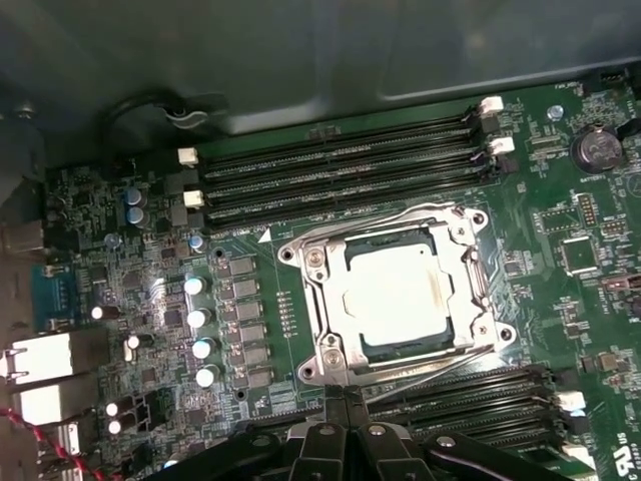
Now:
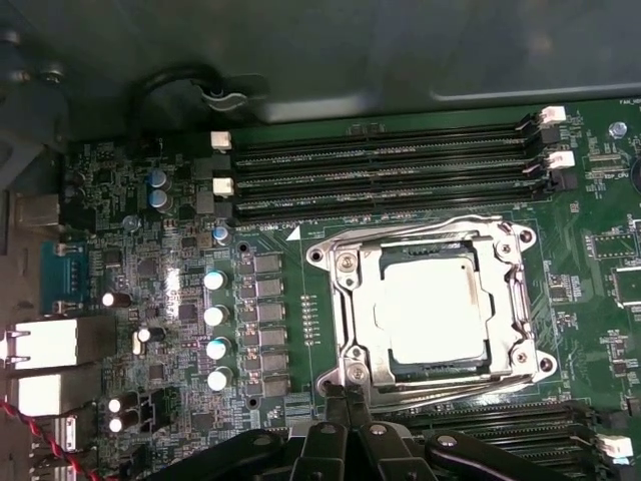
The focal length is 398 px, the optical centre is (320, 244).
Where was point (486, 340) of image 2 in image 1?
[448, 317]
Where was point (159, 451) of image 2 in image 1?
[158, 448]
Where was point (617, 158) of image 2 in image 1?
[557, 139]
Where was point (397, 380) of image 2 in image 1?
[370, 361]
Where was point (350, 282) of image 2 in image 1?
[320, 275]
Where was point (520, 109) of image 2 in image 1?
[465, 101]
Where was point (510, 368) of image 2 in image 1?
[472, 340]
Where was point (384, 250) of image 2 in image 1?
[348, 243]
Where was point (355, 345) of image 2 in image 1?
[329, 333]
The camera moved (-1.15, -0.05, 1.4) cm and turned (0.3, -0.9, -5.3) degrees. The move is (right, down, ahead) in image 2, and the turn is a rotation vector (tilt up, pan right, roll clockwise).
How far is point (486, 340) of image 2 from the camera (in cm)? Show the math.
Match in image 1: (448, 317)
Lens distortion: small
Without the rotation = (448, 317) rotated by (-0.3, 0.9, 5.3) degrees = (448, 331)
Disparity in x = 448 - 486 = -38 px
Pixels from centre = 448 - 320 = 128 px
Depth = (focal length * move right - pixels from centre * move ahead) / disparity = (398 * (-1.15) - 128 * 1.4) / (-38) = (-457.7 - 179.2) / (-38) = -636.9 / (-38) = 16.8 cm
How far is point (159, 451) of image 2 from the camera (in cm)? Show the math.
Match in image 1: (158, 448)
Lens distortion: small
Without the rotation = (158, 448) rotated by (-0.3, 0.9, 5.3) degrees = (147, 434)
Disparity in y = 434 - 451 = -17 px
Pixels from centre = 434 - 244 = 190 px
Depth = (focal length * move down - pixels from centre * move ahead) / disparity = (398 * (-0.05) - 190 * 1.4) / (-17) = (-19.9 - 266) / (-17) = -285.9 / (-17) = 16.8 cm
